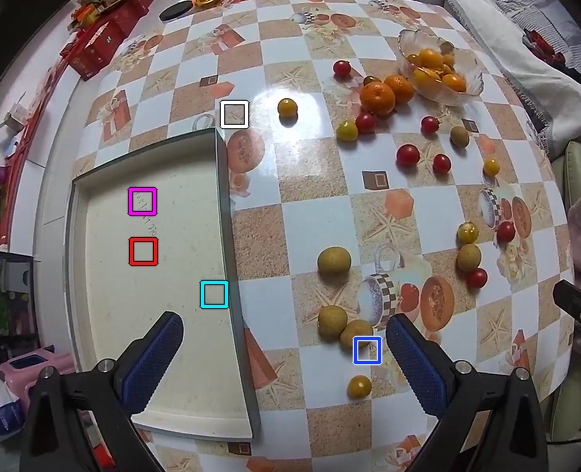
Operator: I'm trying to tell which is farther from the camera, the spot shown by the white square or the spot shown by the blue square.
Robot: the spot shown by the white square
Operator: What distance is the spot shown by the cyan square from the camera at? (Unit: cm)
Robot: about 21.0 cm
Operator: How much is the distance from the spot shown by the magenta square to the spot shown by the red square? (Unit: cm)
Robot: about 5.6 cm
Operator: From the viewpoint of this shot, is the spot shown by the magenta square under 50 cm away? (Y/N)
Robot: Y
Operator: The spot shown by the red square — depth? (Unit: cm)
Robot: about 22.0 cm
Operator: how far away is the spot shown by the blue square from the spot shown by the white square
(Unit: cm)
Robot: about 28.1 cm
